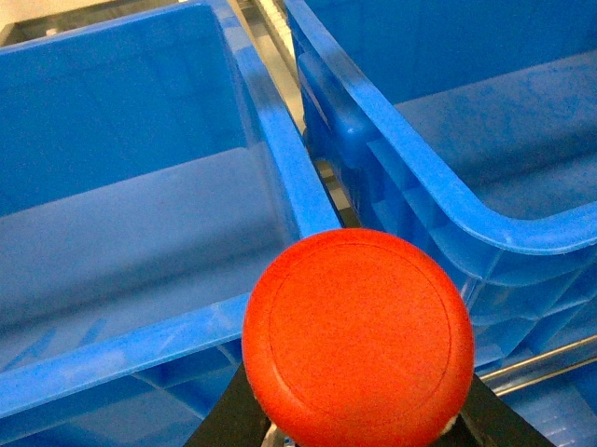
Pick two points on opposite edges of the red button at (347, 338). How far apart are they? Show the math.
Actual span ~ 3.8 cm
Edges: (242, 338), (472, 338)
Span in pixels = 472 - 242 = 230 px
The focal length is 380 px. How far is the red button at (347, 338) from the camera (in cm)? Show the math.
Distance = focal length * actual span / span in pixels = 380 * 3.8 / 230 = 6.3 cm
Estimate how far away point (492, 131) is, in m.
0.410
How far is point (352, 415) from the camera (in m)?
0.056
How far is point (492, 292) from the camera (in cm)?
16.0
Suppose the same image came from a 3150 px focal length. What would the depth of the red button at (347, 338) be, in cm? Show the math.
Distance = focal length * actual span / span in pixels = 3150 * 3.8 / 230 = 52.0 cm
